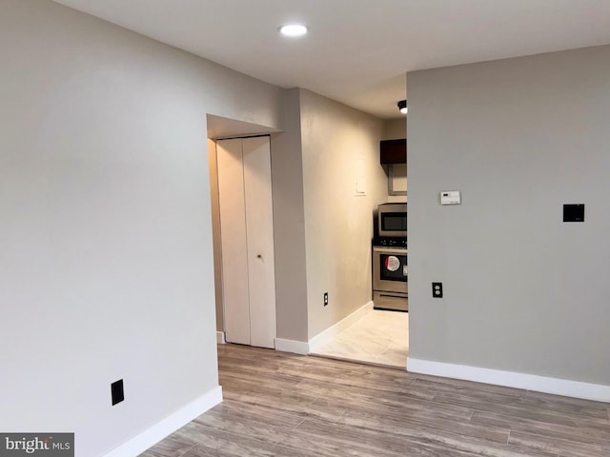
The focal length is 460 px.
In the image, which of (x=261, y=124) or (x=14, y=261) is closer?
(x=14, y=261)

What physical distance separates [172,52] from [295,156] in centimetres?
147

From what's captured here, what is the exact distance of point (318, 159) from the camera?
4.23 meters

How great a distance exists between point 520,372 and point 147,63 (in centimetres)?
321

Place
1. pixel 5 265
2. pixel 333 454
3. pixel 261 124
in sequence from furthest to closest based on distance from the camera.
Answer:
pixel 261 124 → pixel 333 454 → pixel 5 265

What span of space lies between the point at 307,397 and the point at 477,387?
1233 millimetres

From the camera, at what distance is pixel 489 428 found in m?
2.73

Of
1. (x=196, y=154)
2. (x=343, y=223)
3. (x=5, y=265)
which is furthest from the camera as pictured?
(x=343, y=223)

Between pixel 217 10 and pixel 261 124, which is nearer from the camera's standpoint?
pixel 217 10

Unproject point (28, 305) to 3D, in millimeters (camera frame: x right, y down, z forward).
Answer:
(-1204, 334, 2008)

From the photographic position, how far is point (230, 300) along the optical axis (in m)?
4.41

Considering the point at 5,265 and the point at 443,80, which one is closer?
the point at 5,265

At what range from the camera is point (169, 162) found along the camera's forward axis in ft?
9.12

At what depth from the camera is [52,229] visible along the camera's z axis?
6.91 feet

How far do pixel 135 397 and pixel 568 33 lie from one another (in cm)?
324

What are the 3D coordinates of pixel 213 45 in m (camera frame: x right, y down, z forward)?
(-0.54, -1.10, 2.76)

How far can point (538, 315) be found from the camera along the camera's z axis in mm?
3238

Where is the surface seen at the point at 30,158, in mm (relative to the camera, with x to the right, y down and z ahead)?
(-1197, -305, 2010)

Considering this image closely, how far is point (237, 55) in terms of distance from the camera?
298 cm

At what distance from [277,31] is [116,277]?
62.5 inches

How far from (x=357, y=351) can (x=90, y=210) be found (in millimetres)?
2653

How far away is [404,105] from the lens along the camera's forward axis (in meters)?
4.54

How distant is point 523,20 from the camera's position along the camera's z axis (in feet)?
8.10
